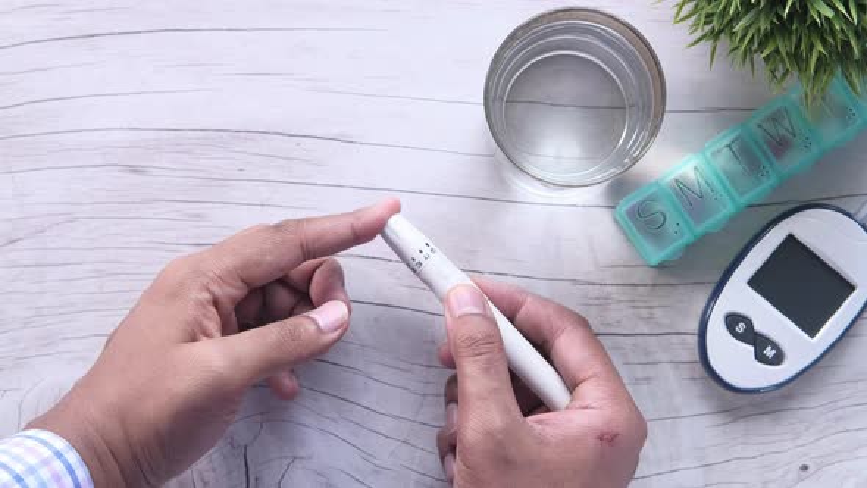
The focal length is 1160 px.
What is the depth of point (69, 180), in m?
0.507
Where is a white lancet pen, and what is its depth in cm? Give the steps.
Position in the image: (453, 278)
Edges: (388, 221), (567, 403)
Size in pixels = √((567 − 388)² + (403 − 221)²) = 255 px
Real size ≈ 9.9 cm
Depth = focal length × real size / size in pixels = 1160 × 9.9 / 255 = 45.0 cm
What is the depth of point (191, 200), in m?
0.503
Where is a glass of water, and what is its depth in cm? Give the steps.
Position in the image: (575, 97)
Edges: (488, 124), (662, 69)
Size in pixels = √((662 − 488)² + (124 − 69)²) = 182 px
Real size ≈ 7.8 cm
Depth = focal length × real size / size in pixels = 1160 × 7.8 / 182 = 49.7 cm
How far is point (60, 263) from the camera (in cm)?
50.5
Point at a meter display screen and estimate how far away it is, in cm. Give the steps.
Position in the image: (801, 285)
Edges: (767, 259), (833, 312)
Size in pixels = √((833 − 767)² + (312 − 259)²) = 85 px
Real size ≈ 3.6 cm
Depth = focal length × real size / size in pixels = 1160 × 3.6 / 85 = 49.1 cm
